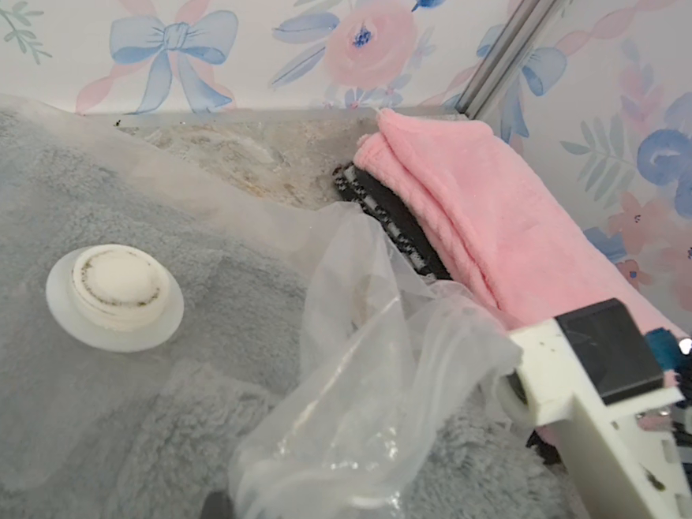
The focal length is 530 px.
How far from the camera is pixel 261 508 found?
0.09 meters

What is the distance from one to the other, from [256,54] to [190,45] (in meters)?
0.09

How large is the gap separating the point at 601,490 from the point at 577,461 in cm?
1.0

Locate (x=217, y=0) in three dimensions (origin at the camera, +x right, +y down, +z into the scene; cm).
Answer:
(-13.5, -25.3, 51.7)

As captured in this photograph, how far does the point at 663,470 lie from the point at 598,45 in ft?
2.17

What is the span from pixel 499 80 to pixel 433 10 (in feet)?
0.64

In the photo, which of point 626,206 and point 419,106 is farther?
point 419,106

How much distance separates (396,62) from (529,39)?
203mm

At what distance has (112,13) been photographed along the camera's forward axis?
0.46 metres

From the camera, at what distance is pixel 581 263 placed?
1.950 ft

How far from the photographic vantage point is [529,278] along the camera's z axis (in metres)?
0.55

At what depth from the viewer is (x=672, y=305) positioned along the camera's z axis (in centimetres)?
75.1

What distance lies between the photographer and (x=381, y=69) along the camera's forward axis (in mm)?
729

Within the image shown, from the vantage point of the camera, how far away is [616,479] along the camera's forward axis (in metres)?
0.21

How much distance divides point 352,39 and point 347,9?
45 millimetres

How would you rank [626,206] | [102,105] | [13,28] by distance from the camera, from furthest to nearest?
[626,206]
[102,105]
[13,28]

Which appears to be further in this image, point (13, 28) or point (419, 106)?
point (419, 106)

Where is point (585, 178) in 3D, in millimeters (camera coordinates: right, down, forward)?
(313, -107, 796)

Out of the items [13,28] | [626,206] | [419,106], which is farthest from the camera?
[419,106]

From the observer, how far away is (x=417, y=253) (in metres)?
0.56

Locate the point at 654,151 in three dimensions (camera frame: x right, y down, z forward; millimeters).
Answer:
(362, -128, 727)

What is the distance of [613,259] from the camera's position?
79.4 cm
